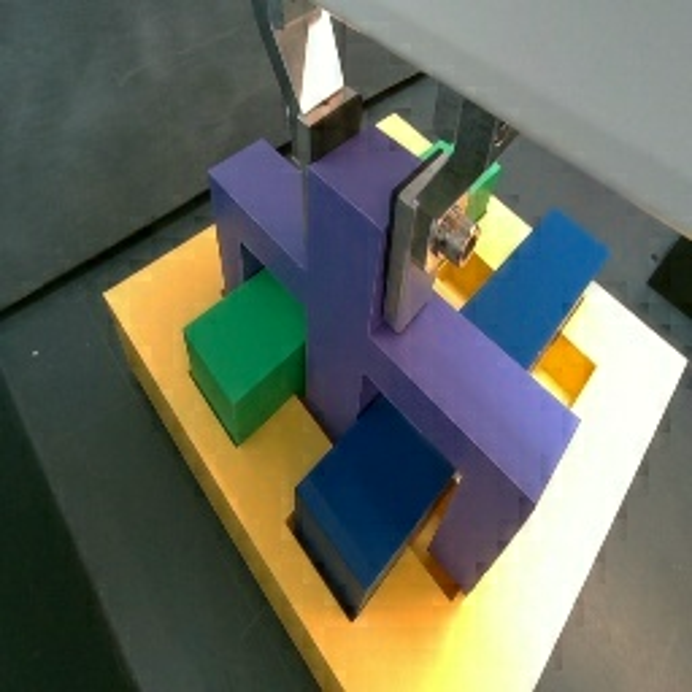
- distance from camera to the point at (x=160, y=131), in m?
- 0.310 meters.
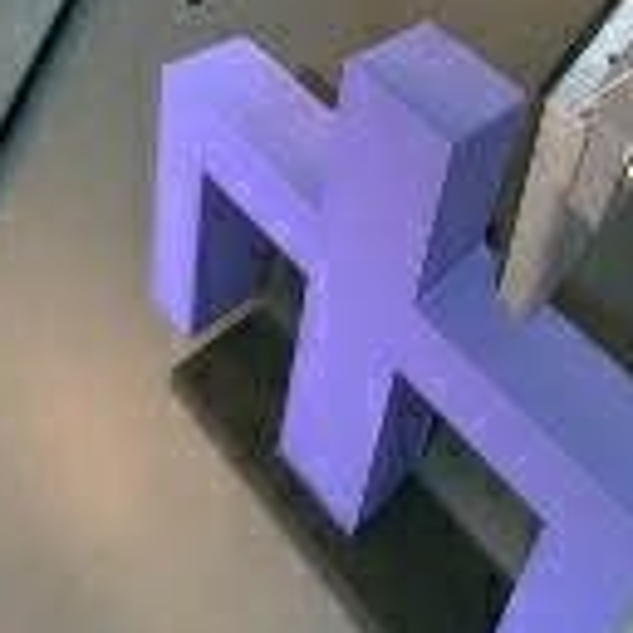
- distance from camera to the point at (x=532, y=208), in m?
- 0.115 meters.
